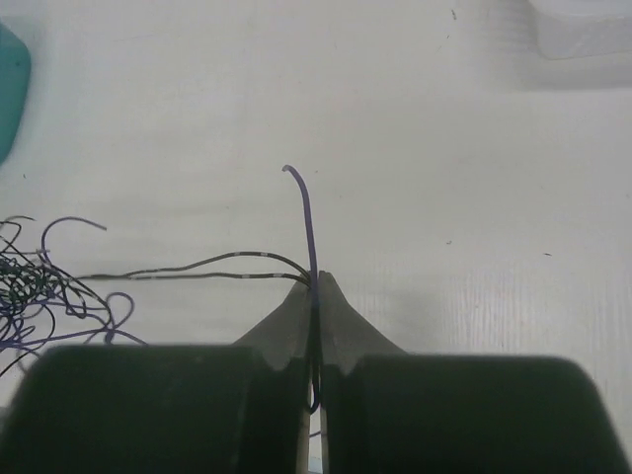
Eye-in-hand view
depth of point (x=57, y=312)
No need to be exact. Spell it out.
Four hundred twenty-nine millimetres

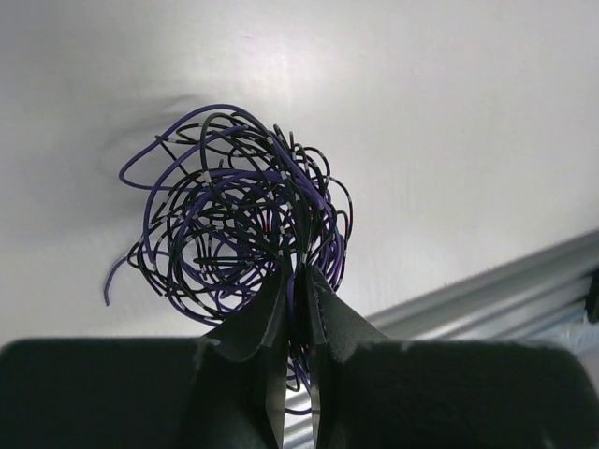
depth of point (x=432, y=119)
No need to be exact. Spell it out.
Two hundred twenty-three millimetres

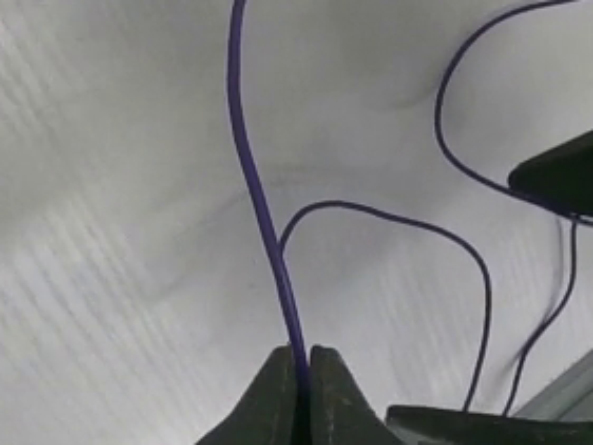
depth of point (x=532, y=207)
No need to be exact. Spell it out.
Two hundred eighty-two millimetres

